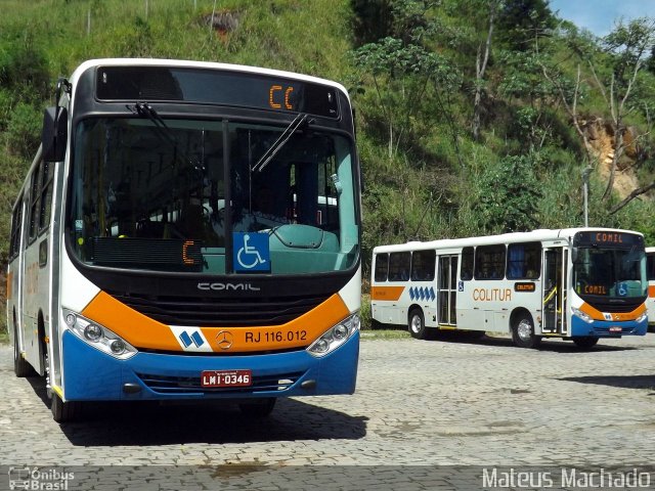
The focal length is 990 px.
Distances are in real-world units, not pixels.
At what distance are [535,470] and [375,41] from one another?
50851mm

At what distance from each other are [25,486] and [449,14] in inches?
2229

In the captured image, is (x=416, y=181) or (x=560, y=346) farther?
(x=416, y=181)

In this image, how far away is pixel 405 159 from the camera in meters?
48.8

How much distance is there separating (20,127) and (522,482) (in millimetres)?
37362

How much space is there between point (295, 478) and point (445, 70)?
4213 centimetres

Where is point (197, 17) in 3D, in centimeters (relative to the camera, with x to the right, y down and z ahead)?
(-757, -1320, 5731)

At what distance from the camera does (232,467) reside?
26.5 feet

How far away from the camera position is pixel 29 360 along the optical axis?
1278 cm

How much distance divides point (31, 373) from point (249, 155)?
8.66 meters

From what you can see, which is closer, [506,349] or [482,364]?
[482,364]

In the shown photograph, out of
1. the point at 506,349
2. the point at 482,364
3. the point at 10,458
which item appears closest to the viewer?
the point at 10,458

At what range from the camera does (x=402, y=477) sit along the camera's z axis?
765 cm

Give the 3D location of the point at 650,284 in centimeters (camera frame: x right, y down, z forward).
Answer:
(1009, 123, 3089)

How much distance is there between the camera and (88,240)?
29.0 feet

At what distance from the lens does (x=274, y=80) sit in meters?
9.78

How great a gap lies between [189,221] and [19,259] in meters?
6.55

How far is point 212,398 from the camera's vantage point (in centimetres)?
902

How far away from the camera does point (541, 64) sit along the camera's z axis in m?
48.8

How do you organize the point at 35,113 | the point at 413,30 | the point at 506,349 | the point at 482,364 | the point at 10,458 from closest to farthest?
the point at 10,458, the point at 482,364, the point at 506,349, the point at 35,113, the point at 413,30

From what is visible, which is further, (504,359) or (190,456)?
(504,359)

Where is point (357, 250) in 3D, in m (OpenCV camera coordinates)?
(0.30, 0.05, 9.67)

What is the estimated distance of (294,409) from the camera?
12.4 m
